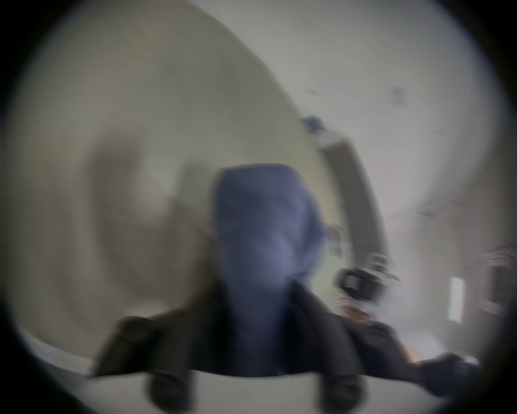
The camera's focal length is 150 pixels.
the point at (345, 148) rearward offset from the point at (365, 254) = 13.9 inches
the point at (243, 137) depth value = 8.6 inches
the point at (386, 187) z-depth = 84.8 inches
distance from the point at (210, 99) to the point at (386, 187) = 123.4 inches
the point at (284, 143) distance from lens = 15.3 inches
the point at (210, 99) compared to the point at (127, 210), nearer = The point at (127, 210)
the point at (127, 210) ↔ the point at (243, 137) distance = 7.5 inches
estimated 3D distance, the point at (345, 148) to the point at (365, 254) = 37.1 inches
